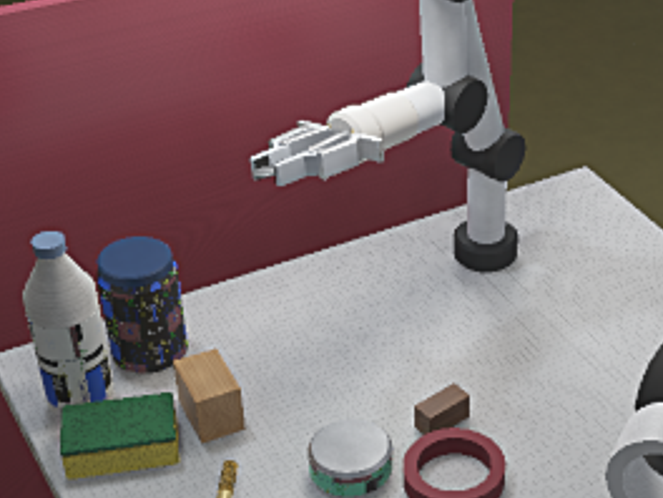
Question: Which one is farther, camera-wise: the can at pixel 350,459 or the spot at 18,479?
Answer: spot at 18,479

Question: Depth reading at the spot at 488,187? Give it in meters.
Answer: 1.61

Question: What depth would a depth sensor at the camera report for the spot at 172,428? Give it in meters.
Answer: 1.42

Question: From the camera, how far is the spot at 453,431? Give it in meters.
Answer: 1.41

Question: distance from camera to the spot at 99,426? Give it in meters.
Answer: 1.43

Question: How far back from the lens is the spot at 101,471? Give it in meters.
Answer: 1.42

